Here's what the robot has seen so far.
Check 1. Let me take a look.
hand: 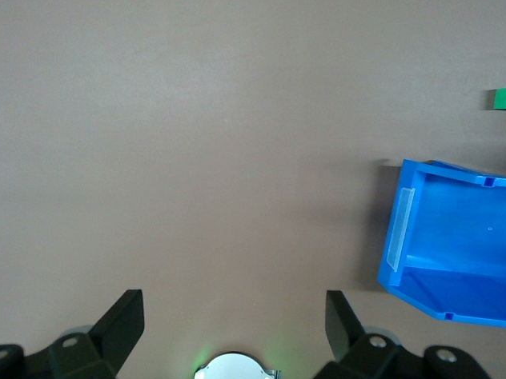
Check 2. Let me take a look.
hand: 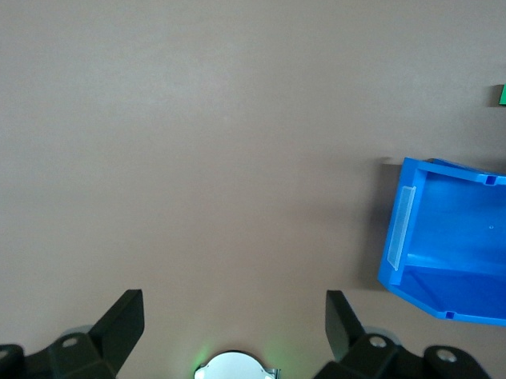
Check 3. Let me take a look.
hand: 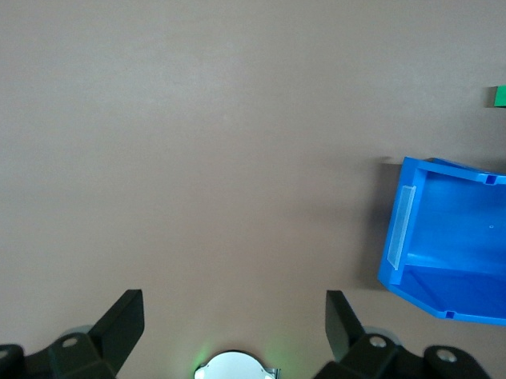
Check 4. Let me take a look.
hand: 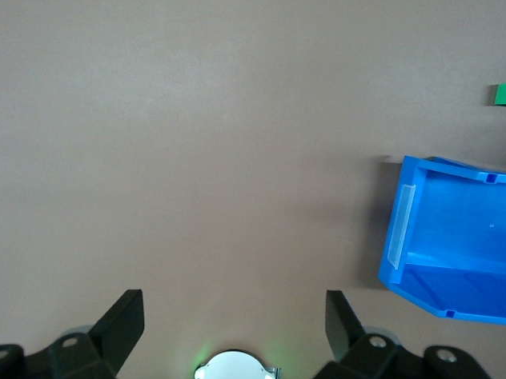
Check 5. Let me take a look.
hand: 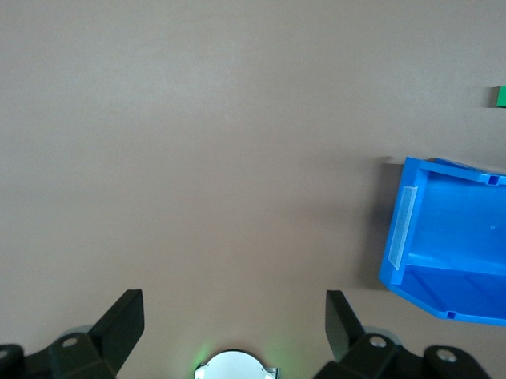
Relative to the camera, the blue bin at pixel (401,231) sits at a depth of 52.9 cm.
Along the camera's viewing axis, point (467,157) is 54.7 cm out.
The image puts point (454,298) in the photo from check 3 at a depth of 50.6 cm.
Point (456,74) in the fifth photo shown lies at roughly 51.7 cm from the camera.
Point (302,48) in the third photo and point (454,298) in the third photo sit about 48.9 cm from each other.
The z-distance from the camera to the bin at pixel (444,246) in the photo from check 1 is 57.7 cm.
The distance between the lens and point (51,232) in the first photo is 64.3 cm.
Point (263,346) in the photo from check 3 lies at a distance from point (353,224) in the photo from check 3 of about 33.0 cm.
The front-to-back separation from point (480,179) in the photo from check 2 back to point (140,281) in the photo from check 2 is 23.5 cm.
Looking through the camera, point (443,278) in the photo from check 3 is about 55.8 cm away.
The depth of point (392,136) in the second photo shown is 54.9 cm.
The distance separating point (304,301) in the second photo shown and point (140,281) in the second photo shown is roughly 34.7 cm.
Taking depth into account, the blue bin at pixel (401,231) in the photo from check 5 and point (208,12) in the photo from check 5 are 49.5 cm apart.
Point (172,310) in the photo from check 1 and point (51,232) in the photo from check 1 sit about 29.9 cm from each other.
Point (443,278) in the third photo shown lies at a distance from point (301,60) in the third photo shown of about 46.7 cm.
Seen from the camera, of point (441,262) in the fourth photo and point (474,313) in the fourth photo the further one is point (441,262) in the fourth photo.
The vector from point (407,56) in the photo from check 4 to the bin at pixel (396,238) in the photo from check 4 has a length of 30.9 cm.
